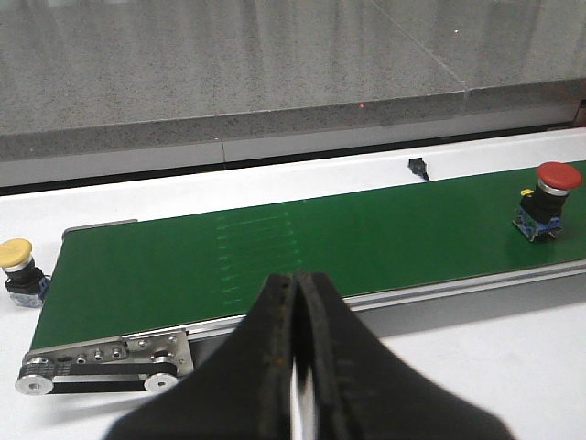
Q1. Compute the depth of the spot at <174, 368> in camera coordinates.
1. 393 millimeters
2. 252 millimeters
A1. 1

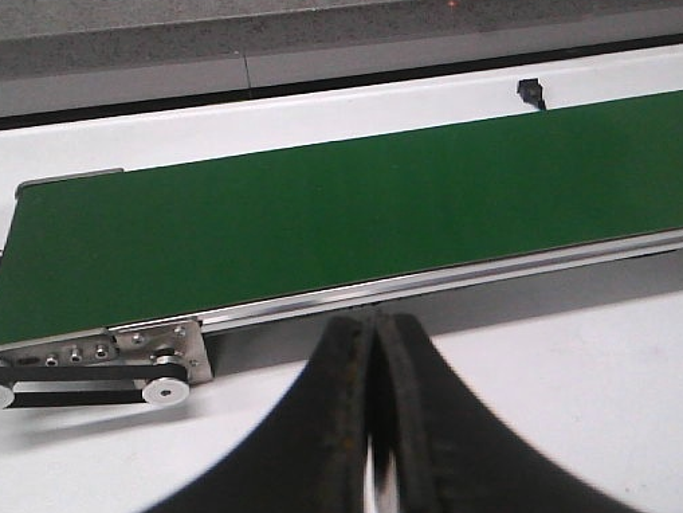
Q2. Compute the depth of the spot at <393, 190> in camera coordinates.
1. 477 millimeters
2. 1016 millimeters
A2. 1

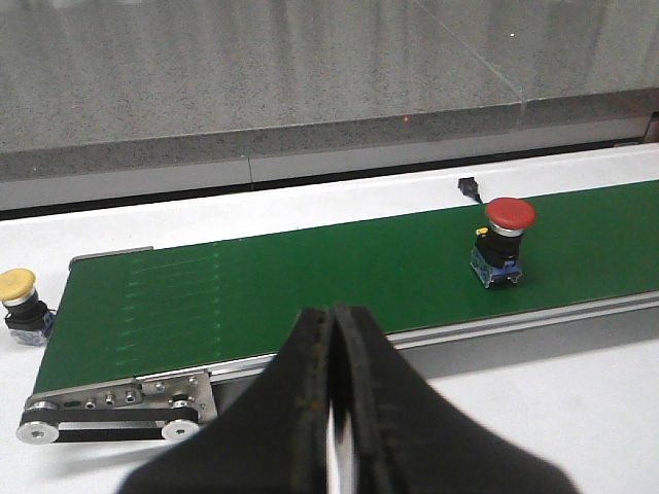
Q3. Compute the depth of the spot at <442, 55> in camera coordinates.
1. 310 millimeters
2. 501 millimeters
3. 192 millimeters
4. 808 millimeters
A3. 4

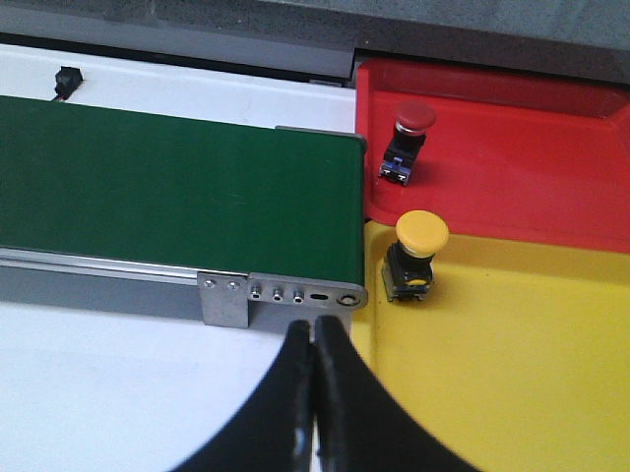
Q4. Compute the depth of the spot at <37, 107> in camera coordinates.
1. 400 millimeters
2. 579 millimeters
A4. 1

